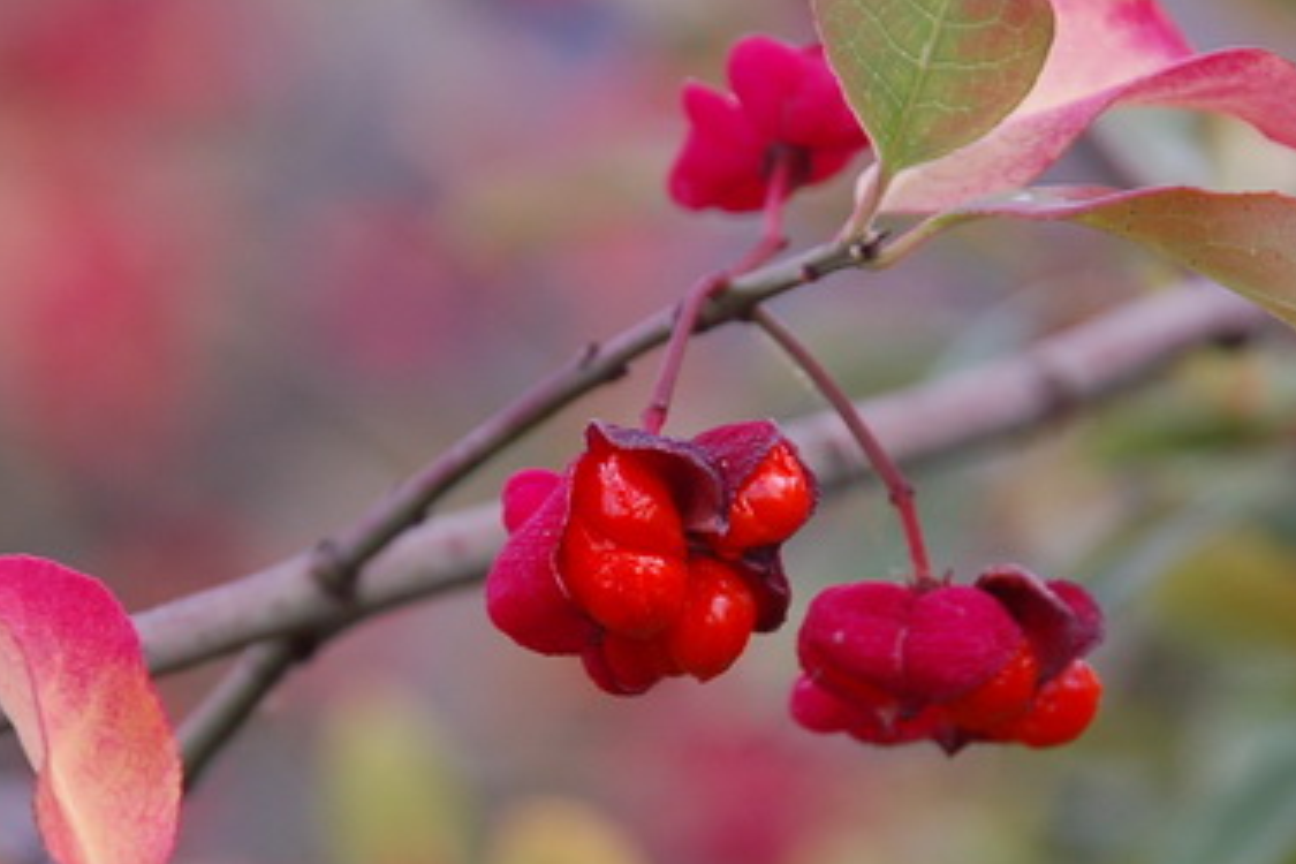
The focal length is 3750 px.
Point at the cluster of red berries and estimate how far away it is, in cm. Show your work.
Position in the image: (651, 551)
Edge pixels: (489, 613), (817, 489)
Apparent size = √((817 − 489)² + (613 − 489)²) = 351 px
True size ≈ 1.5 cm
Depth = focal length × true size / apparent size = 3750 × 1.5 / 351 = 16.0 cm
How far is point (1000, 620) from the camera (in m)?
0.176
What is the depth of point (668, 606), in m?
0.162
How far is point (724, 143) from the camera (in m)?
0.183
